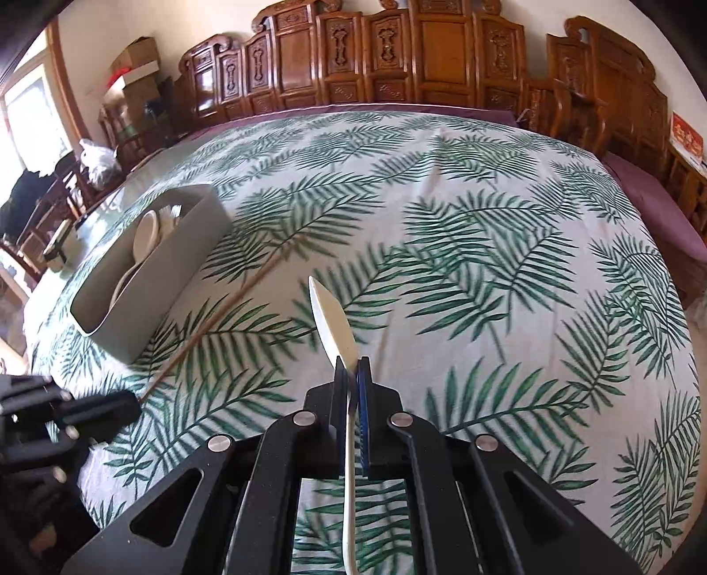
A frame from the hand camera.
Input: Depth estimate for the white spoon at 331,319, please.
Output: 129 millimeters
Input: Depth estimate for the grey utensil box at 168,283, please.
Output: 213 millimeters
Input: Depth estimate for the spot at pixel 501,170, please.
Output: 296 millimeters
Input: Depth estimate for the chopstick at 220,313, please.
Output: 208 millimeters
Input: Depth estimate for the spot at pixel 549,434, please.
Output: 118 millimeters
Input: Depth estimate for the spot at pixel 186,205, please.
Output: 297 millimeters
